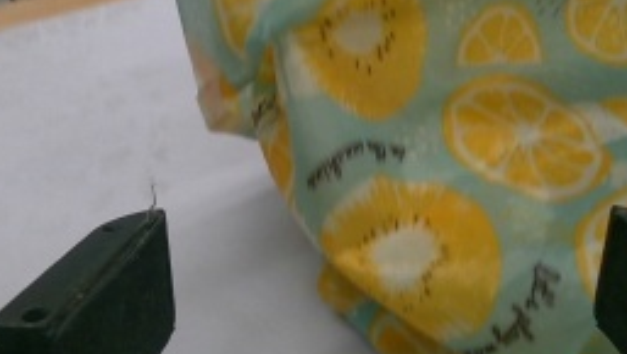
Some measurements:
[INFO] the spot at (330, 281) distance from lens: 18.7 cm
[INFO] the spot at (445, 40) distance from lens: 15.9 cm
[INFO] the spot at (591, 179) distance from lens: 14.4 cm
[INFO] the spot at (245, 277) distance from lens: 19.7 cm
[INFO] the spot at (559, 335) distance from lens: 12.5 cm
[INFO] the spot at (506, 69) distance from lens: 16.3 cm
